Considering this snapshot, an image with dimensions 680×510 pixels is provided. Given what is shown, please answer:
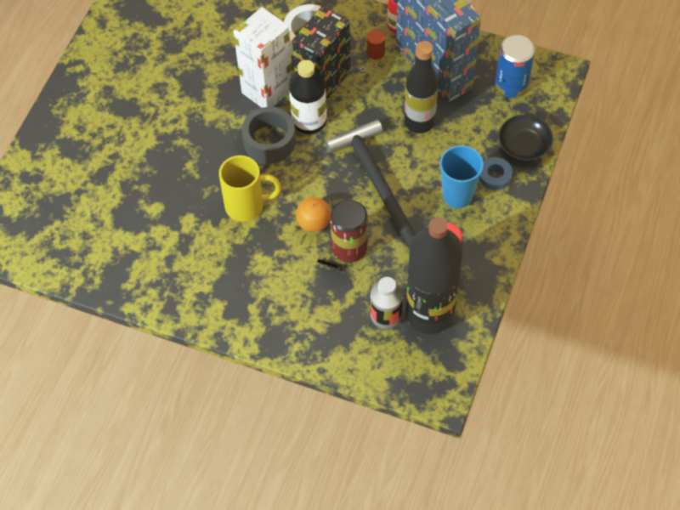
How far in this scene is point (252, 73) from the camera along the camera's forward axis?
2.56 metres

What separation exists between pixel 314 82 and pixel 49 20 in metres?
1.60

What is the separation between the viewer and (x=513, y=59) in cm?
253.9

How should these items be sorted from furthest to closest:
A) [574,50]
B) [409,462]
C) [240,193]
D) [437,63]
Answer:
1. [574,50]
2. [409,462]
3. [437,63]
4. [240,193]

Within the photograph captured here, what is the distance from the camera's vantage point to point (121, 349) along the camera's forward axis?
131.29 inches

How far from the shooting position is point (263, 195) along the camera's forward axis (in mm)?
2506

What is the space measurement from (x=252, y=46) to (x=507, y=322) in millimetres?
1189

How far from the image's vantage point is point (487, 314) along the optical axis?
2.41 meters

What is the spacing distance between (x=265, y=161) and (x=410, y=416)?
58.6 cm

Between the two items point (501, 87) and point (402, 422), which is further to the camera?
point (402, 422)

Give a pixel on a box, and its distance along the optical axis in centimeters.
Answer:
(446,39), 249.3 centimeters

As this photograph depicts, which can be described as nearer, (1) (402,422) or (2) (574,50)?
(1) (402,422)

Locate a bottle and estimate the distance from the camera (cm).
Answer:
[308, 99], 250.7 cm

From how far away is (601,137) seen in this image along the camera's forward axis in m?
3.62

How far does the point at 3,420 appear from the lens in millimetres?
3248

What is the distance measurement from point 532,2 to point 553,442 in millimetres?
1345

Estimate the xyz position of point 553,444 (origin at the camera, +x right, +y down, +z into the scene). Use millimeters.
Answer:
(511, 452, 3195)

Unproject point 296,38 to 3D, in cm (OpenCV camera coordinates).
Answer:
(-8.2, -40.7, 251.9)

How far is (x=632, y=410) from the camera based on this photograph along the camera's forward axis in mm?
3234
